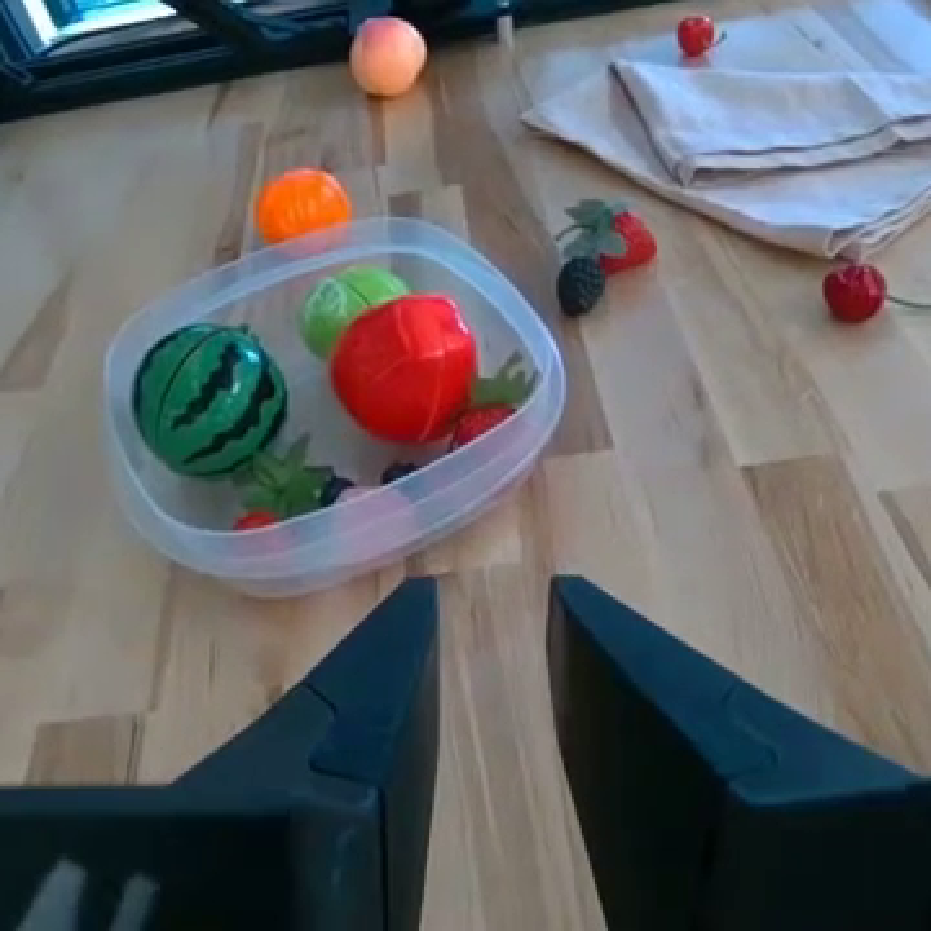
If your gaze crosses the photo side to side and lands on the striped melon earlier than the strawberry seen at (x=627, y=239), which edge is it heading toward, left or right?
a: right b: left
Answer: a
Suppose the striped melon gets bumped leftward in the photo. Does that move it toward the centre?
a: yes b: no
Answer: b
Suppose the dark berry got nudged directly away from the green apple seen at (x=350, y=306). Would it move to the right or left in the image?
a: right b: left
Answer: a
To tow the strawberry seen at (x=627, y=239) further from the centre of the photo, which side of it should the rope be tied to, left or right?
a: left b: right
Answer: b
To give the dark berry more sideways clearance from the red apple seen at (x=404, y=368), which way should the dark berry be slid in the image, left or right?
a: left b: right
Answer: b
